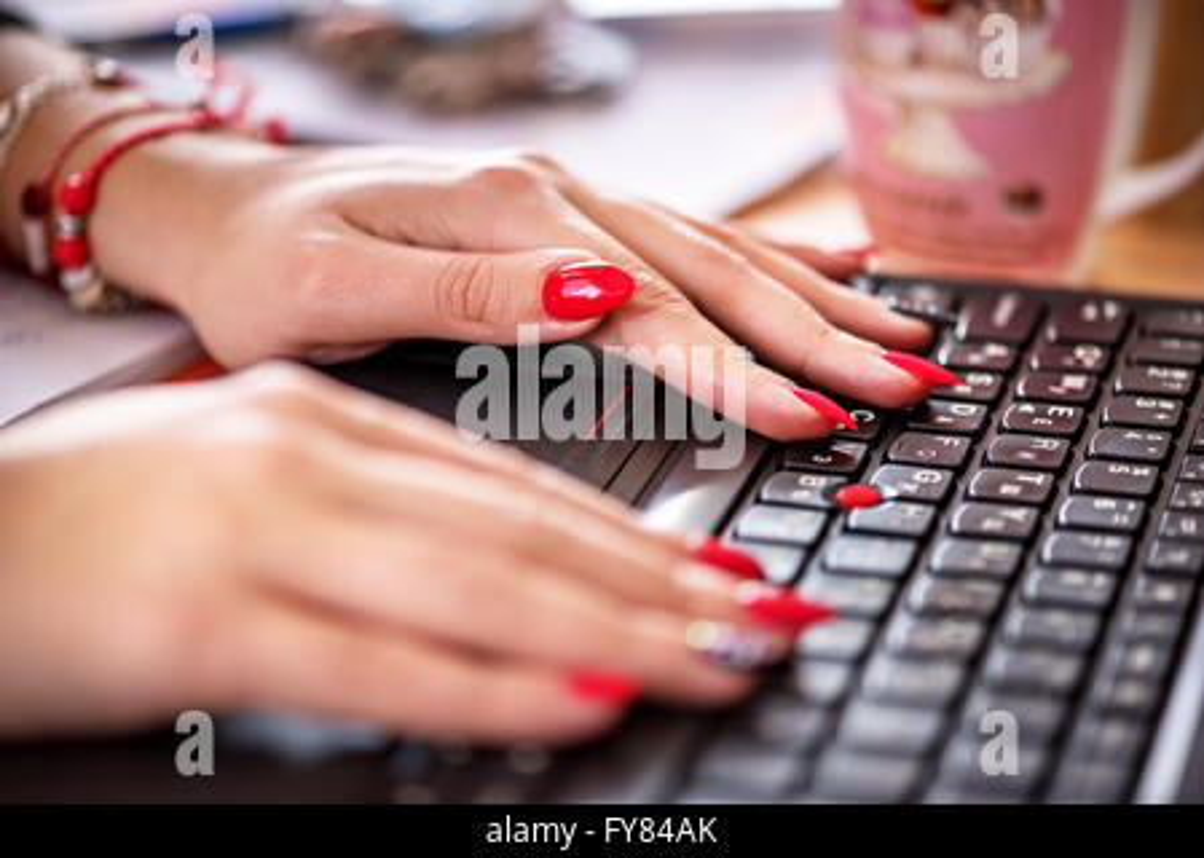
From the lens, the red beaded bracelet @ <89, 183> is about 0.503m away.
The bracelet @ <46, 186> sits 0.515m from the camera.
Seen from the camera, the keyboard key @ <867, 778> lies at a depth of 0.323m.
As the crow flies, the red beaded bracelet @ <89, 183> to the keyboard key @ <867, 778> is 0.265m.
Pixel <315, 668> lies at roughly 0.330m from the camera.
